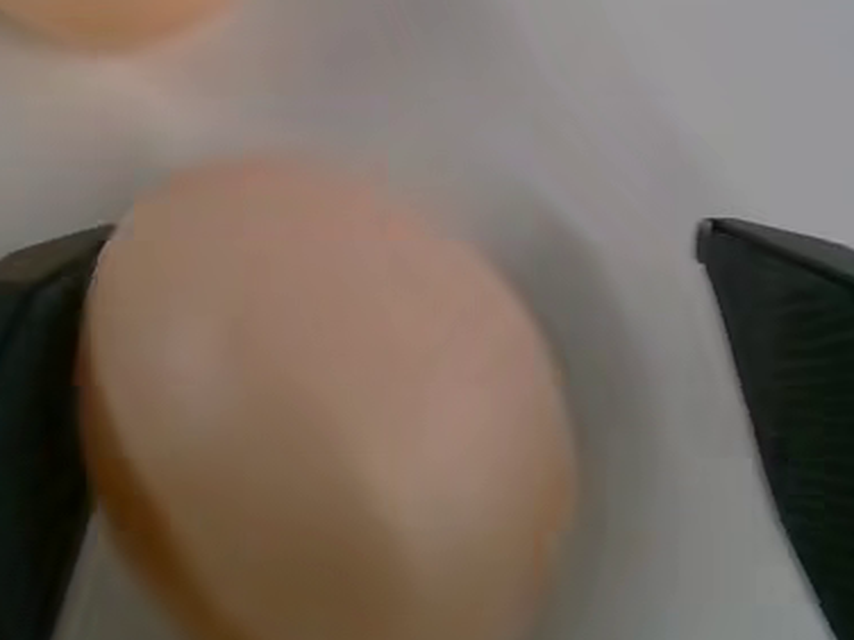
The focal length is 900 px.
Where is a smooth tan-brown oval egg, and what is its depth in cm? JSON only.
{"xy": [330, 452], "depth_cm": 6.8}
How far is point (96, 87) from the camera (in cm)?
11.5
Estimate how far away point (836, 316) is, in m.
0.074
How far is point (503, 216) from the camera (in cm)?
11.5
